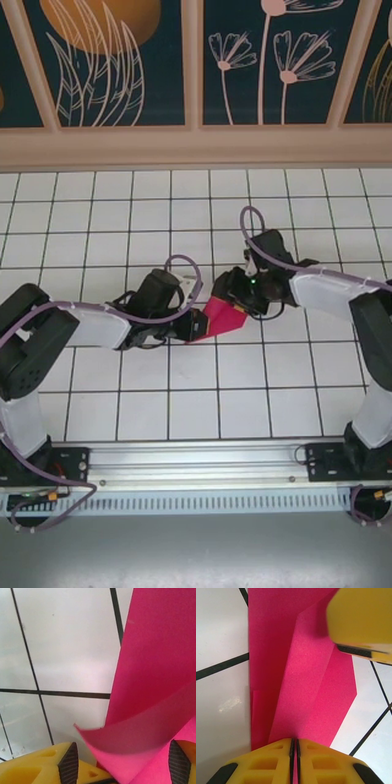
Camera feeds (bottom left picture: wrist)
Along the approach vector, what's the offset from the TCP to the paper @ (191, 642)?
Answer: 2.5 cm
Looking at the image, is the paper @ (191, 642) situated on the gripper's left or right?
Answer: Right
